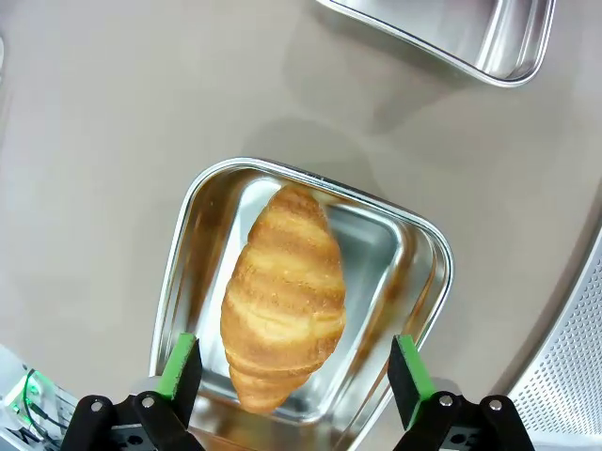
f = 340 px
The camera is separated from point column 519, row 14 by 151 mm.
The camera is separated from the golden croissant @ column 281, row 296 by 163 mm.
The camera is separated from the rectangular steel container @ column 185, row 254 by 160 mm.
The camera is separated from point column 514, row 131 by 174 mm.
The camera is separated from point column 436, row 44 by 162 mm.
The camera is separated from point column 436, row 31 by 159 mm.
